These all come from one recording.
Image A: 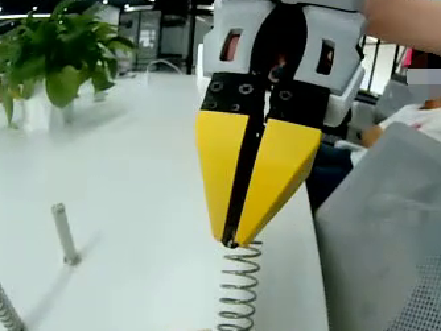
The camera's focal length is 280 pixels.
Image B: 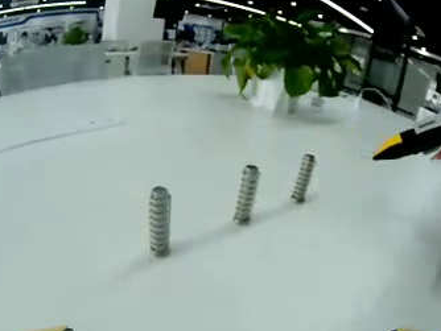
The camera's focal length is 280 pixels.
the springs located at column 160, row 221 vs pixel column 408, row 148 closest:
The springs located at column 160, row 221.
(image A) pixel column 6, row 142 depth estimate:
19 inches.
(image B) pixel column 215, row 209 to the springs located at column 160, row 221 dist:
4 inches.
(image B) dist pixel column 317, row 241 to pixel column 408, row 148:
7 inches.
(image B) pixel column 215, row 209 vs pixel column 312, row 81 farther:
Pixel column 312, row 81.
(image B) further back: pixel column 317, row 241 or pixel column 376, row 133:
Pixel column 376, row 133.
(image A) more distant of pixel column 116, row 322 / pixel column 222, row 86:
Pixel column 116, row 322.
